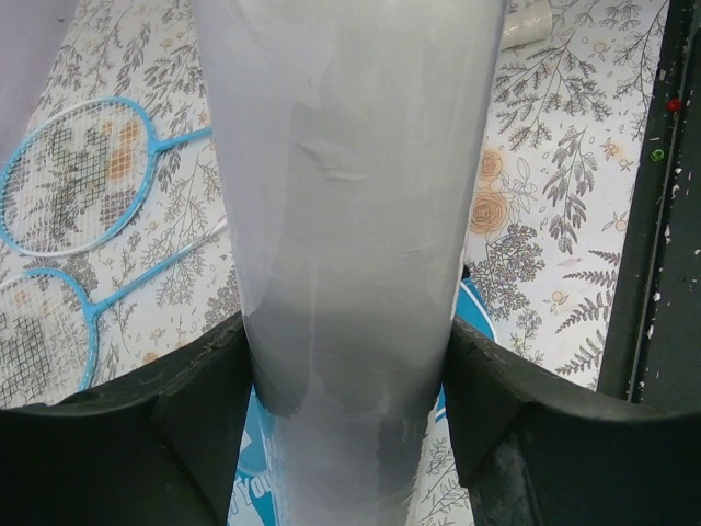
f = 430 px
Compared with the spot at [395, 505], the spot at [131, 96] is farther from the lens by 37.3 centimeters.
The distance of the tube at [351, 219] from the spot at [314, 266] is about 1.3 centimeters.
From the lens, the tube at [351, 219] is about 7.9 centimeters away.
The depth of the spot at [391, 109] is 6.9 centimeters.
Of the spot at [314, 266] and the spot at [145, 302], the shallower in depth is the spot at [314, 266].
